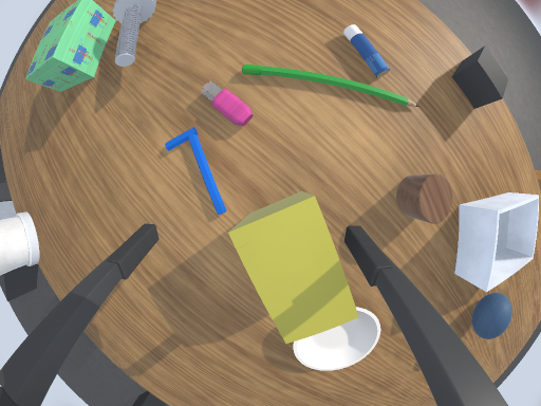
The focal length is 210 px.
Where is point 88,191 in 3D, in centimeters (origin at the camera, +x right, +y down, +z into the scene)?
(-19.1, -1.2, 16.4)

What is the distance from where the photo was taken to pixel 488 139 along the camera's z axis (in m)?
0.133

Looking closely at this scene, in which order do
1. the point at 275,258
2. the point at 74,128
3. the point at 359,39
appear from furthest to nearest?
the point at 74,128, the point at 359,39, the point at 275,258

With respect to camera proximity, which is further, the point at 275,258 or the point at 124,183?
the point at 124,183

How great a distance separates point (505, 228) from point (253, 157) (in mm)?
299

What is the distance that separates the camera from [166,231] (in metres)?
0.160

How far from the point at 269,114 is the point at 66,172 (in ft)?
0.799

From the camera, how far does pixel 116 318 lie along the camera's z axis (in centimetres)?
17.6

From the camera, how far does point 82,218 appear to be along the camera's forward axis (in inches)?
6.57

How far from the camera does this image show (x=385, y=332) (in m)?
0.158

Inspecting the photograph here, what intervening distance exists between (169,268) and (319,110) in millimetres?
178

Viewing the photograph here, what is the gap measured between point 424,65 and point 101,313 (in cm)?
44.8

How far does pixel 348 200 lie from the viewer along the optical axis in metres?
0.150

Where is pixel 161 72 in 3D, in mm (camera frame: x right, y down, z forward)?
(-99, -119, 149)

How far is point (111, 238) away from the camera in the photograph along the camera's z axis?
0.166 meters

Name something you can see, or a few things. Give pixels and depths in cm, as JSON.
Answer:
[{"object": "block", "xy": [295, 266], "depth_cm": 9.2}, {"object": "bolt", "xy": [130, 26], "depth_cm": 11.6}, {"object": "plug", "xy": [227, 104], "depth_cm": 13.7}, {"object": "hex key", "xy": [202, 164], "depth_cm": 14.7}, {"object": "battery", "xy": [367, 51], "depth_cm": 12.5}, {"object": "cylinder", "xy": [425, 198], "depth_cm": 11.4}]

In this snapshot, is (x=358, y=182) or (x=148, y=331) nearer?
(x=358, y=182)

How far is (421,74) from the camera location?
13.4cm
